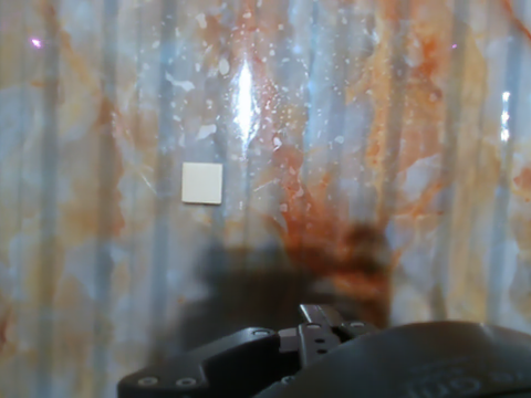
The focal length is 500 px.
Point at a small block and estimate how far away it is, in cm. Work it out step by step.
Pixel: (200, 175)
Endpoints: (201, 163), (201, 202)
Span in pixels = 202 - 163 = 39 px
Physical span ≈ 3.0 cm
Depth = focal length × physical span / span in pixels = 500 × 3.0 / 39 = 38.5 cm
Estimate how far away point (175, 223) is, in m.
0.40
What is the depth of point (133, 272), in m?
0.41
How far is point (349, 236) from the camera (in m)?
0.41
